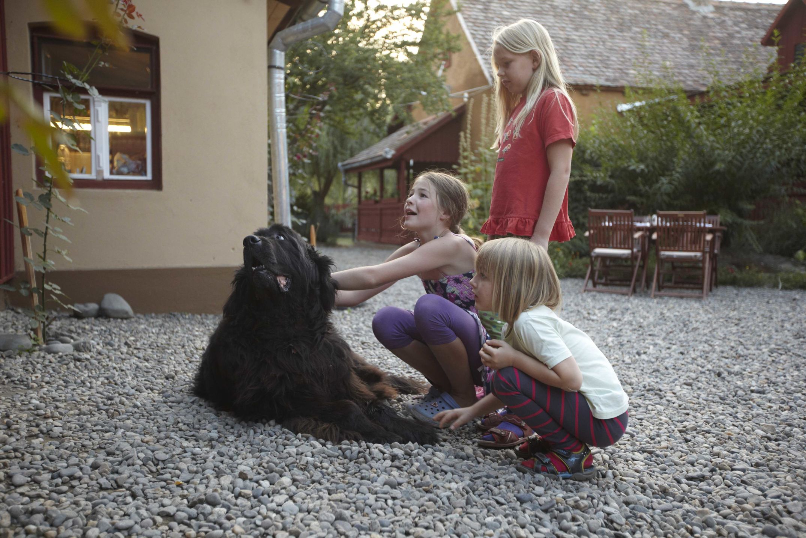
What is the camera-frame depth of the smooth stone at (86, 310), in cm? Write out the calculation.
Edges: (73, 311), (99, 309)
Actual size parallel to the image plane ≈ 23.8 cm
Size in the image = √((99 - 73)² + (311 - 309)²) = 26 px
Focal length ≈ 600 px
Distance from the camera = focal length × actual size / size in the image = 600 × 23.8 / 26 = 549.2 cm
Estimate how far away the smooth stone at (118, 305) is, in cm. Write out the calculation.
Edges: (99, 310), (132, 310)
Actual size parallel to the image plane ≈ 30.3 cm
Size in the image = 132 - 99 = 33 px
Distance from the camera = focal length × actual size / size in the image = 600 × 30.3 / 33 = 550.9 cm
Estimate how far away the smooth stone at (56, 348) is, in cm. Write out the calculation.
Edges: (42, 348), (73, 347)
Actual size parallel to the image plane ≈ 20.5 cm
Size in the image = √((73 - 42)² + (348 - 347)²) = 31 px
Distance from the camera = focal length × actual size / size in the image = 600 × 20.5 / 31 = 396.8 cm
